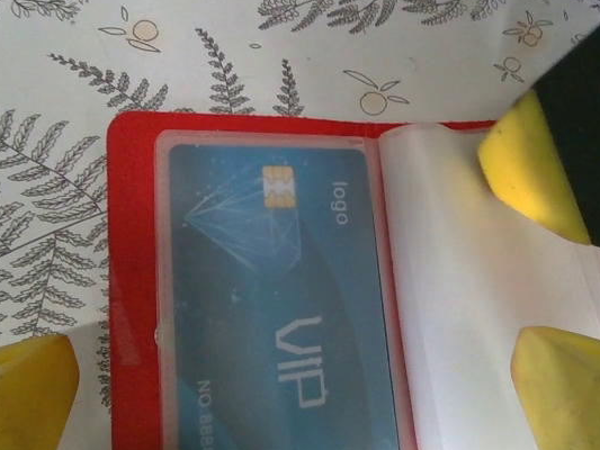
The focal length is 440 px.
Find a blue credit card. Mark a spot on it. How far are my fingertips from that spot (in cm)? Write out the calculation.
Where the fingertips would meet: at (293, 353), depth ≈ 9.4 cm
Blue credit card: at (283, 352), depth ≈ 10.8 cm
Ahead = object depth - fingertip depth = 10.8 - 9.4 = 1.4 cm
Right of the fingertips ≈ -0.2 cm
Down from the fingertips ≈ 0.5 cm
Straight-line distance = √(ahead² + right² + down²) = √(1.4² + (-0.2)² + 0.5²) = 1.5 cm
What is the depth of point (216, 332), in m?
0.107
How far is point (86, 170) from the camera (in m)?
0.122
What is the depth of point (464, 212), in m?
0.122
